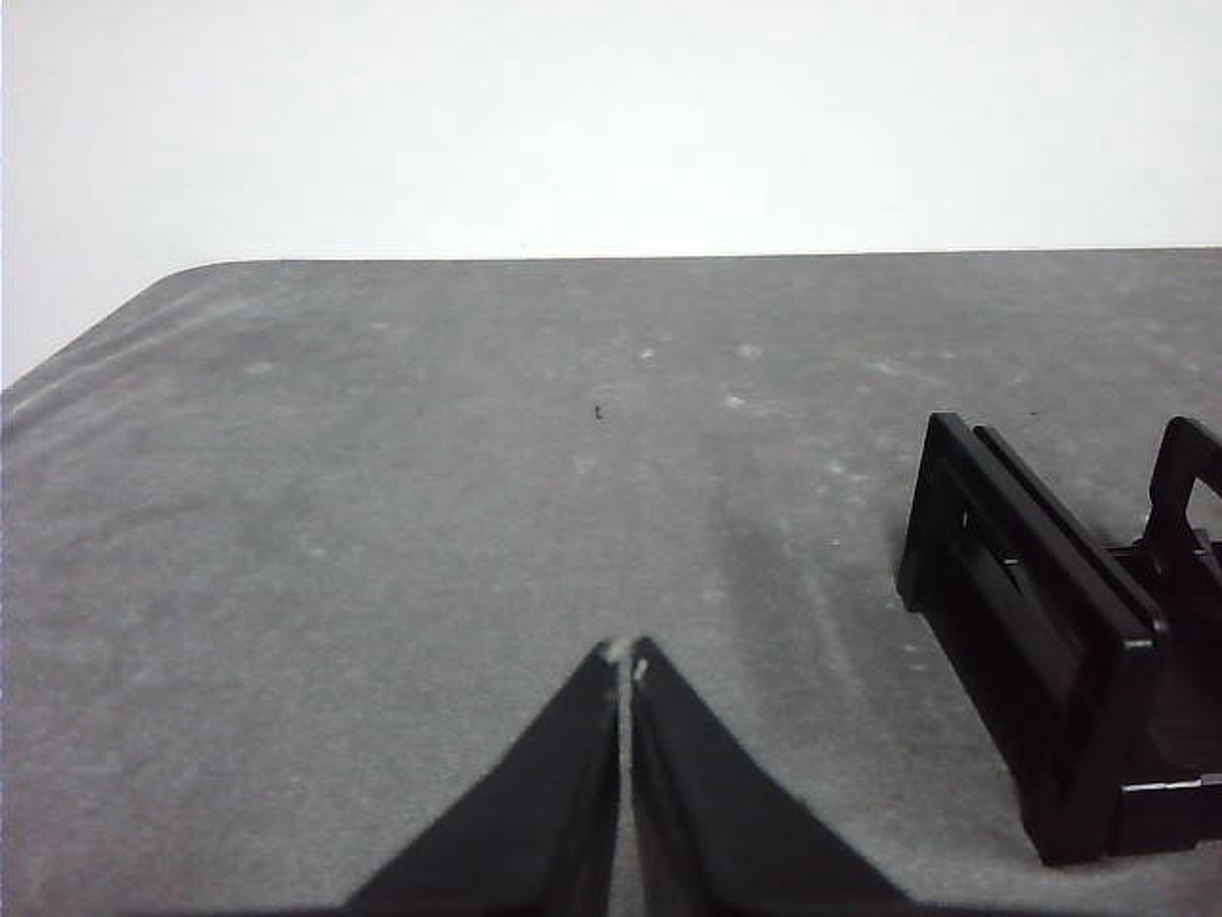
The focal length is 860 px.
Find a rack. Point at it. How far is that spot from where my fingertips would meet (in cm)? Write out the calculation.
Where the fingertips would meet: pixel (632, 667), depth ≈ 12.3 cm
Rack: pixel (1070, 640), depth ≈ 23.0 cm
Ahead = object depth - fingertip depth = 23.0 - 12.3 = 10.7 cm
Right of the fingertips ≈ 11.6 cm
Down from the fingertips ≈ 1.8 cm
Straight-line distance = √(ahead² + right² + down²) = √(10.7² + 11.6² + 1.8²) = 15.9 cm
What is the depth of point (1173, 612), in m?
0.312
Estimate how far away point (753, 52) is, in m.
0.650
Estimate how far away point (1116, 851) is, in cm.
23.6
